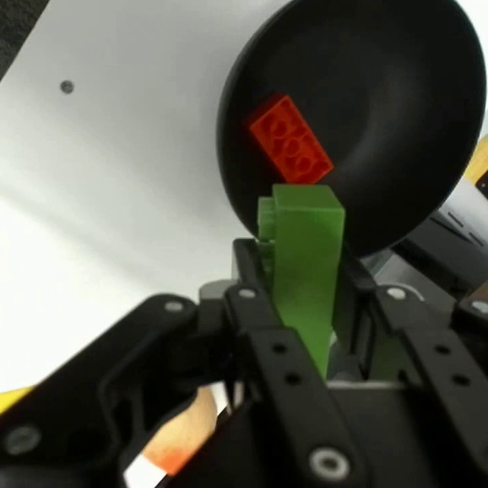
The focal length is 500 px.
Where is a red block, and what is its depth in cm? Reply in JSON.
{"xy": [290, 139], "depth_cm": 32.3}
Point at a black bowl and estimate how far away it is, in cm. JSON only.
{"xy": [394, 88], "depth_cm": 34.1}
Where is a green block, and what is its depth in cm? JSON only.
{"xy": [309, 233], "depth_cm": 16.0}
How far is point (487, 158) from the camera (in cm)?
92.1
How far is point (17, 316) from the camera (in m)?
0.370
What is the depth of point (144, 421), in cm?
11.1
